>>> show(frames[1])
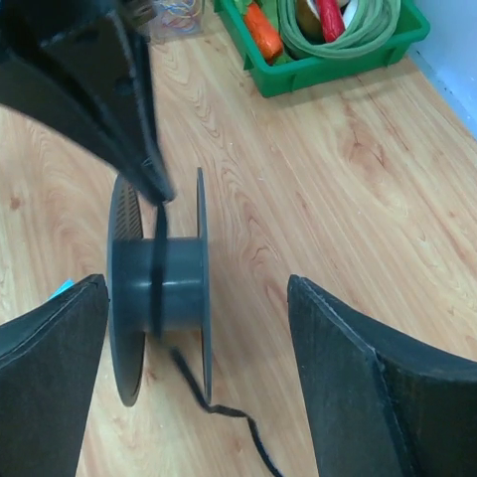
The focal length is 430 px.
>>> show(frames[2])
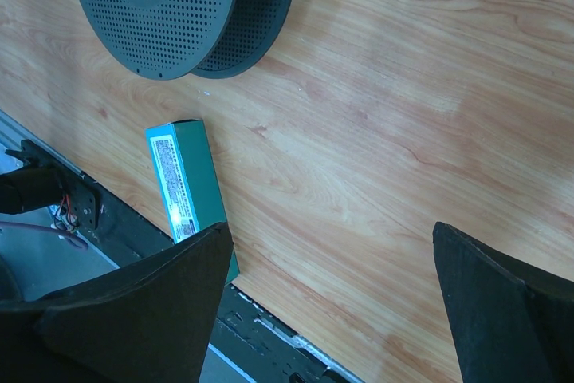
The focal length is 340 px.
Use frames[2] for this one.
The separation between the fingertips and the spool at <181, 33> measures 20.9 centimetres.
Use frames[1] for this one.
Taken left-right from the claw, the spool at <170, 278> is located 1.7 centimetres to the left.
